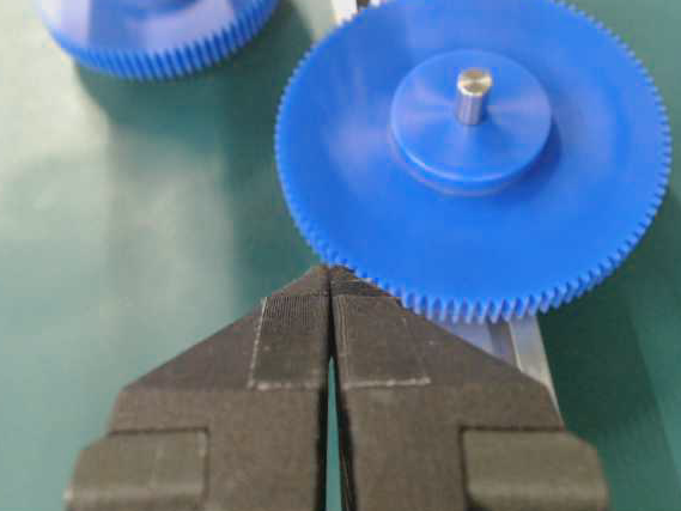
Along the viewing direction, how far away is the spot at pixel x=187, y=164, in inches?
around 14.0in

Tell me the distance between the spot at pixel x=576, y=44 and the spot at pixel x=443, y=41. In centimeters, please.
around 5.2cm

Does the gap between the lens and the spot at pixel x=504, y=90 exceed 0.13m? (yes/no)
yes

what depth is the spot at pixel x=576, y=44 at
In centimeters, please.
around 30.8cm

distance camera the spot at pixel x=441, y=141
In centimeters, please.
around 28.4cm

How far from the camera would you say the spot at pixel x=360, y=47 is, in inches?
around 12.4in

